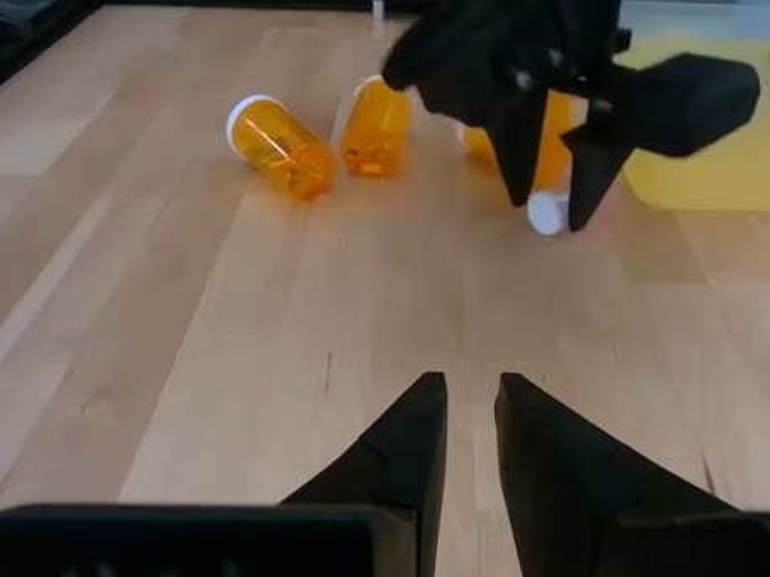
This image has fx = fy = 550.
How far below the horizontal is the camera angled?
roughly 43°
